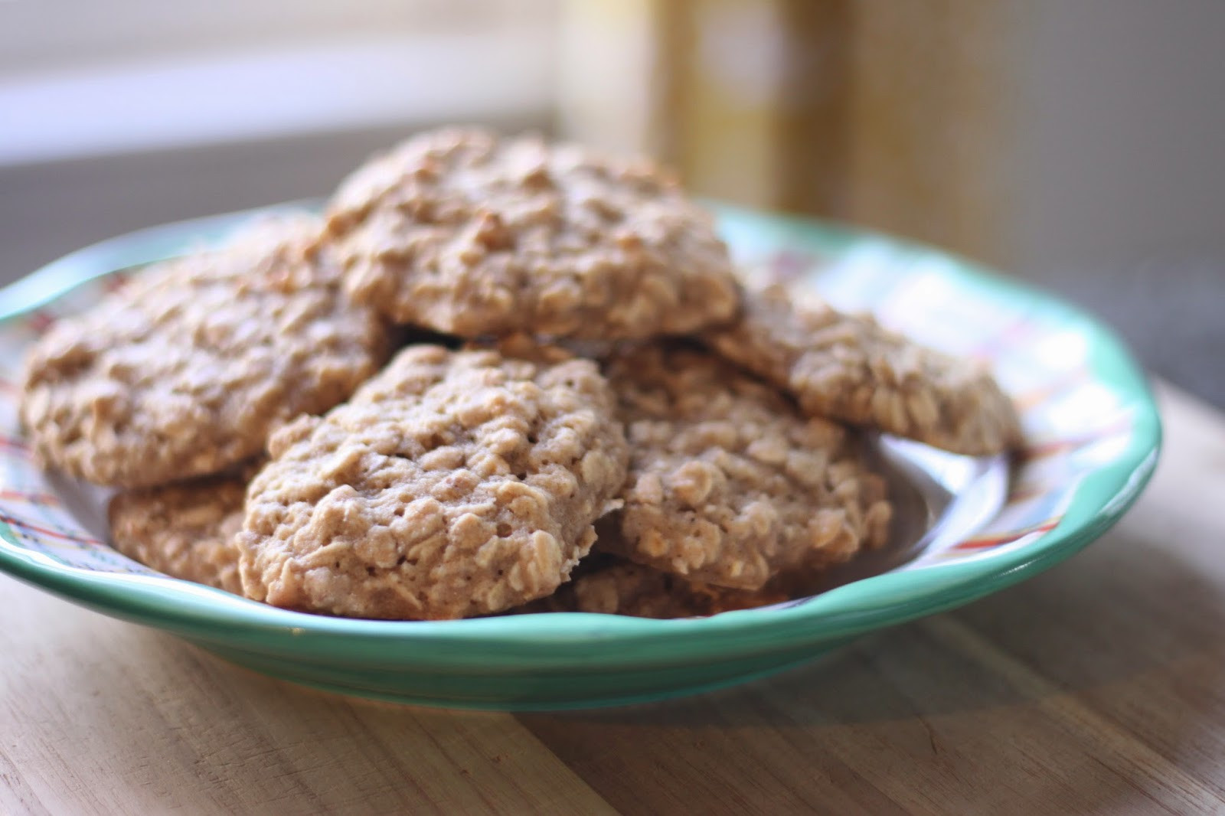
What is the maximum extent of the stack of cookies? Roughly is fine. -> It's about 175 mm long.
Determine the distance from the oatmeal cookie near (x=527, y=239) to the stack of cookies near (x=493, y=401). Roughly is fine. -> Around 41 mm.
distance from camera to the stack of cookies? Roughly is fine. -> Roughly 306 mm from the viewpoint.
